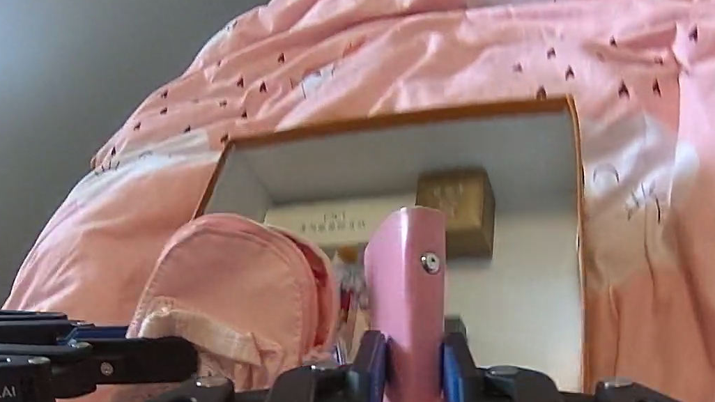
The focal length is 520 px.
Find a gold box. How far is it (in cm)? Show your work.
Position in the image: (461, 194)
Edge pixels: (455, 169), (456, 257)
Size in pixels = √((456 - 455)² + (257 - 169)²) = 88 px
Real size ≈ 7.3 cm
Distance = focal length · real size / size in pixels = 520 · 7.3 / 88 = 43.1 cm
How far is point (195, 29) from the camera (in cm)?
158.7
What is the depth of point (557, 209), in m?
0.435
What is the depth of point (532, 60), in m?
0.513
